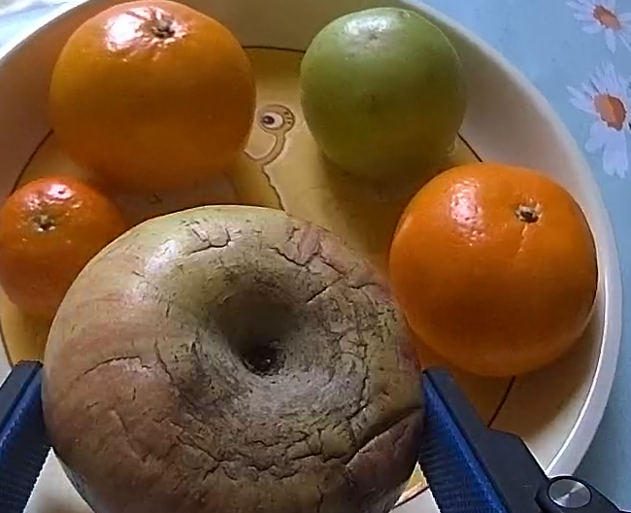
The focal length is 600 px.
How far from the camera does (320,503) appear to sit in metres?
0.086

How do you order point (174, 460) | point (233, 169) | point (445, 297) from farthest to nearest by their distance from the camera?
1. point (233, 169)
2. point (445, 297)
3. point (174, 460)

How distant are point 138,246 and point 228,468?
0.040 metres

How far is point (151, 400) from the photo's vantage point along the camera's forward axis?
3.32 inches

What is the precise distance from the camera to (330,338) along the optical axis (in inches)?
3.85

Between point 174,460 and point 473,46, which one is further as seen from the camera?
point 473,46

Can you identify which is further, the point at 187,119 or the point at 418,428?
the point at 187,119

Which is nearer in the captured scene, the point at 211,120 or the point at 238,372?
the point at 238,372

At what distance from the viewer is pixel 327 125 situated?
167 mm

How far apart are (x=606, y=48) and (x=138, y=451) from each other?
286 mm

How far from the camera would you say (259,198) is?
18.1 centimetres

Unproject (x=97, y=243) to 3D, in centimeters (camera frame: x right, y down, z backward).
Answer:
(-5.2, -0.3, -13.6)

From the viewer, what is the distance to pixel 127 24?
0.142 meters

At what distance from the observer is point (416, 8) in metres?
0.194

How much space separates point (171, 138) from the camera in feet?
0.478

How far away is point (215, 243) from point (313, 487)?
0.043 metres

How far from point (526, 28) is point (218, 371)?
0.240 meters

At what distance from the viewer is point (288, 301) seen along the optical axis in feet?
0.326

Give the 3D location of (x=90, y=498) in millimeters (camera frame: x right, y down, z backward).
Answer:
(-36, 41, -88)

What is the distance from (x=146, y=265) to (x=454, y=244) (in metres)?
0.074

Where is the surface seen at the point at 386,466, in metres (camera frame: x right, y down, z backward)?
(0.012, 0.034, -0.093)

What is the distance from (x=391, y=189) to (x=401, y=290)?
0.051 metres

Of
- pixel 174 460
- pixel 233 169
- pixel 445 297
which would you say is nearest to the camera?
pixel 174 460
